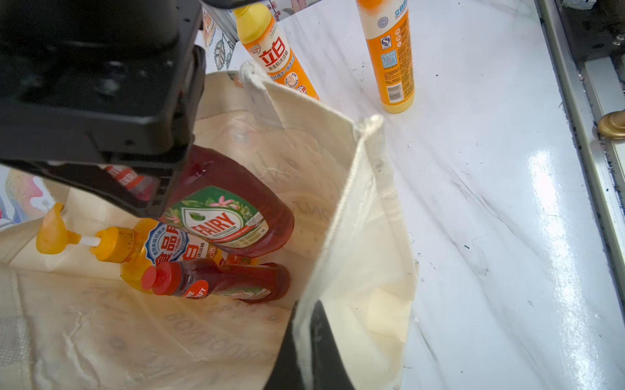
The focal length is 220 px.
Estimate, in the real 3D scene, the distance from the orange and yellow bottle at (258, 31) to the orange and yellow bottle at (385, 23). 6.4 inches.
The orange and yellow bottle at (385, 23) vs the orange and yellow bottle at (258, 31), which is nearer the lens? The orange and yellow bottle at (385, 23).
